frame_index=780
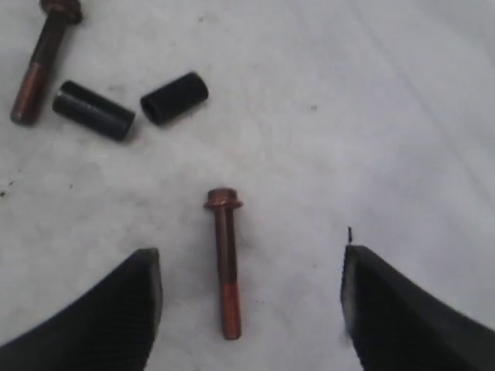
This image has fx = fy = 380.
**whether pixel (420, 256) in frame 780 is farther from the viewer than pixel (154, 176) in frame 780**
Yes

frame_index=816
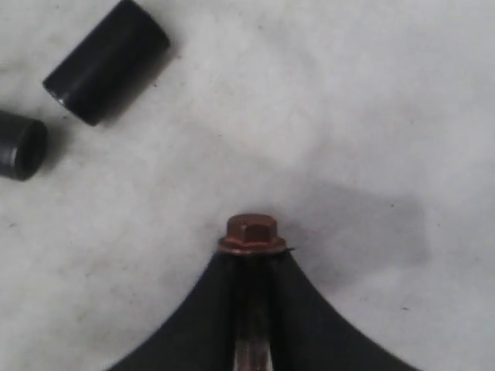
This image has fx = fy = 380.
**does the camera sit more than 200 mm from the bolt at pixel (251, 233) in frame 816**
No

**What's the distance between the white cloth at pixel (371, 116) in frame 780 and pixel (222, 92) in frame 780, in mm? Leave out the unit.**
95

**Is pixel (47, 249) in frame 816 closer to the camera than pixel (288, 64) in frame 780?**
Yes

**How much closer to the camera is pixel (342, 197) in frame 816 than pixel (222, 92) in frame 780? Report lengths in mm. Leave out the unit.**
74

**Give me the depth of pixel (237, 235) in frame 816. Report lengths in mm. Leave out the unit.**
111

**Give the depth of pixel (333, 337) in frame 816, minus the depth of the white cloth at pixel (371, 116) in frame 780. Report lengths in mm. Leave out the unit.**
-165

